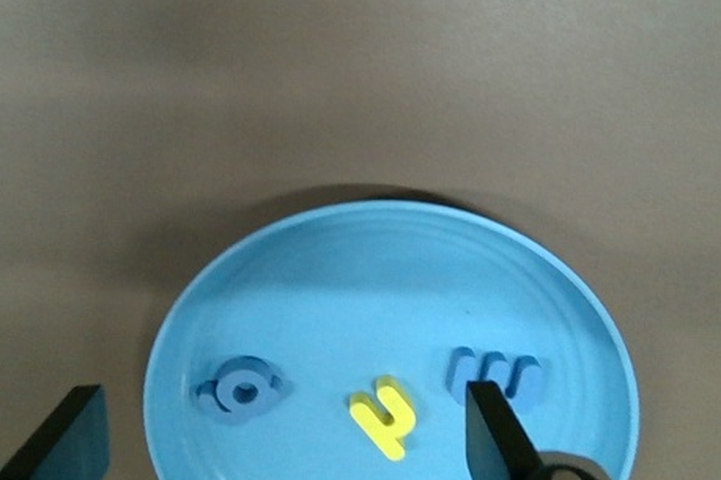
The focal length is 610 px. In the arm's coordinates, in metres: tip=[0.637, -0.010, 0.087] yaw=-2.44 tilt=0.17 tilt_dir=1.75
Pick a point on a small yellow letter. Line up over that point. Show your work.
Small yellow letter: at (392, 425)
Where the gripper would land: (316, 262)
Error right in the image ≈ 0.032 m
Error up in the image ≈ -0.072 m
Image right, in the arm's axes = (cos(yaw), sin(yaw)) = (cos(-2.44), sin(-2.44)) = (-0.764, -0.645)
Image up, in the arm's axes = (-sin(yaw), cos(yaw)) = (0.645, -0.764)
Move = error right × image right + error up × image up = 0.032 × (-0.764, -0.645) + (-0.072) × (0.645, -0.764) = (-0.071, 0.034) m
Goal = tip + move = (0.637, -0.010) + (-0.071, 0.034) = (0.566, 0.024) m
Distance to move = √((-0.071)² + 0.034²) = 0.079 m
Lined up to begin with (within 0.02 m)? 0.079 ≥ 0.02, so no
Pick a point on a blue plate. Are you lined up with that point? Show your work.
Blue plate: at (343, 296)
Where the gripper would land: (316, 262)
Error right in the image ≈ 0.011 m
Error up in the image ≈ -0.016 m
Image right, in the arm's axes = (cos(yaw), sin(yaw)) = (cos(-2.44), sin(-2.44)) = (-0.764, -0.645)
Image up, in the arm's axes = (-sin(yaw), cos(yaw)) = (0.645, -0.764)
Move = error right × image right + error up × image up = 0.011 × (-0.764, -0.645) + (-0.016) × (0.645, -0.764) = (-0.019, 0.005) m
Goal = tip + move = (0.637, -0.010) + (-0.019, 0.005) = (0.618, -0.005) m
Distance to move = √((-0.019)² + 0.005²) = 0.01965 m
Lined up (within 0.02 m)? 0.01965 < 0.02, so yes
